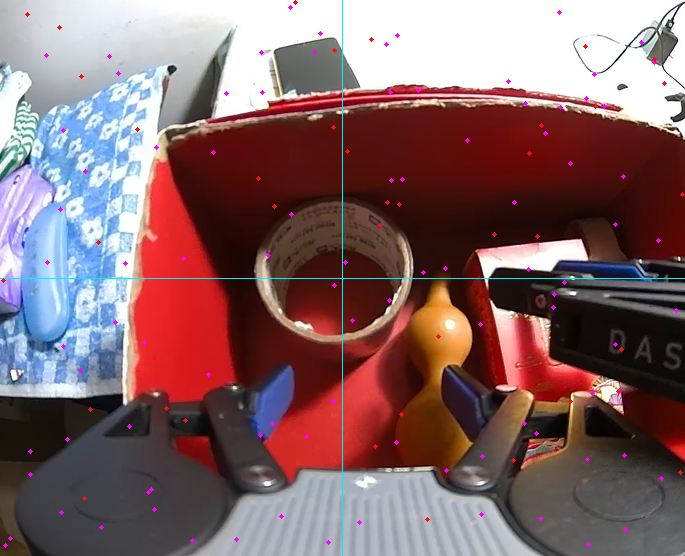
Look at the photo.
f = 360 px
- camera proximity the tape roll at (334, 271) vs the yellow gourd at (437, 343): the yellow gourd
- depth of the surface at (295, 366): 8.8 inches
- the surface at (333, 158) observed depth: 6.7 inches
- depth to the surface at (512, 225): 9.5 inches
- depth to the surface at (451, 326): 7.6 inches
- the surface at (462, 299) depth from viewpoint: 8.9 inches
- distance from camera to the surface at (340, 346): 7.1 inches
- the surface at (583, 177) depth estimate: 7.4 inches
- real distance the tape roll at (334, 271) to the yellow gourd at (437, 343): 3.5 inches
